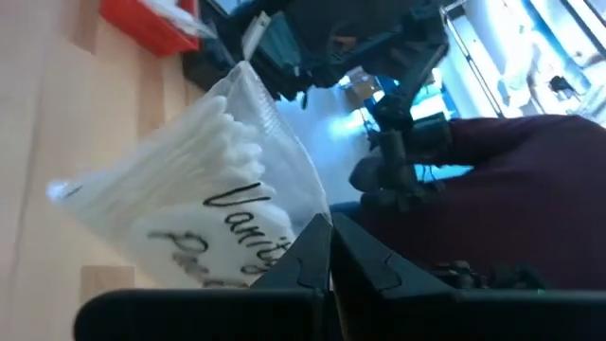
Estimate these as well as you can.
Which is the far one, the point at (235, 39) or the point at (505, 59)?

the point at (505, 59)

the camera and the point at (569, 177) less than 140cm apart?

yes

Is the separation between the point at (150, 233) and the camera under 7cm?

no

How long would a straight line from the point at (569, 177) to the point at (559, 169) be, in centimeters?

2.4cm

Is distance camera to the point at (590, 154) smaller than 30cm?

no

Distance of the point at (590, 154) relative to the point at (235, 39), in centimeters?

73.3cm

